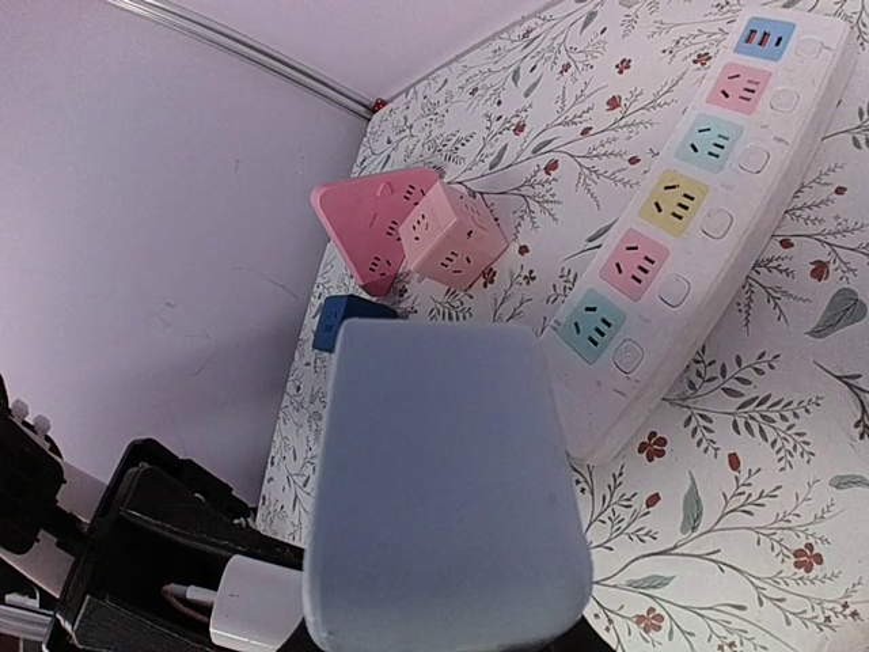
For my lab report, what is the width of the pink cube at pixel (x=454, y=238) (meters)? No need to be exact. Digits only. 0.08
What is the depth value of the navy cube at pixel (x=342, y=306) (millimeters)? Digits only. 440
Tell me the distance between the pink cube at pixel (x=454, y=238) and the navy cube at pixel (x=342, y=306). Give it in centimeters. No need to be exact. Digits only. 15
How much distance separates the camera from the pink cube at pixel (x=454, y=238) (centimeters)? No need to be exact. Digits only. 35
